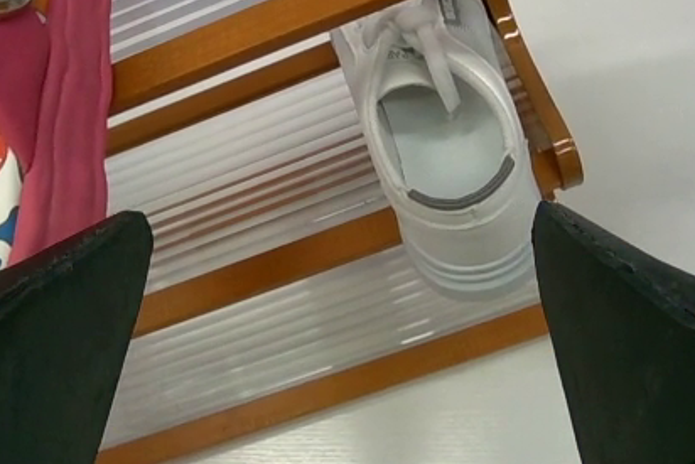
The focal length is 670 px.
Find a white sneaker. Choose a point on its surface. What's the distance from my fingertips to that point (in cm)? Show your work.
Where the fingertips would meet: pixel (339, 224), depth ≈ 14.9 cm
White sneaker: pixel (439, 124), depth ≈ 30.4 cm
Ahead = object depth - fingertip depth = 30.4 - 14.9 = 15.5 cm
Right of the fingertips ≈ 4.0 cm
Down from the fingertips ≈ -2.6 cm
Total distance = √(ahead² + right² + down²) = √(15.5² + 4.0² + (-2.6)²) = 16.2 cm
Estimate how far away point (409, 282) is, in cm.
49.6
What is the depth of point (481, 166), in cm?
28.1
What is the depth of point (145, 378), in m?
0.52
